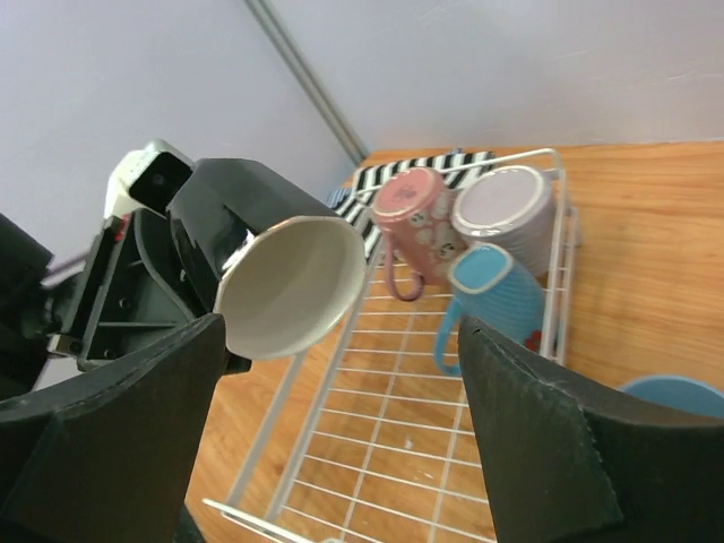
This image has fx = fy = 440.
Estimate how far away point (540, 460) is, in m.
0.084
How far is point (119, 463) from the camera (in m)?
0.085
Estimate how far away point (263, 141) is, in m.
0.866
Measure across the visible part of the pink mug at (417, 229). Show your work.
True span ≈ 13.5 cm
Edge pixels: (405, 170), (429, 283)
Span in the image = √((429 − 405)² + (283 − 170)²) = 116 px
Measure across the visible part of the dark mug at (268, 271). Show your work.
True span ≈ 11.9 cm
Edge pixels: (169, 205), (339, 319)
Span in the image = √((339 − 169)² + (319 − 205)²) = 205 px
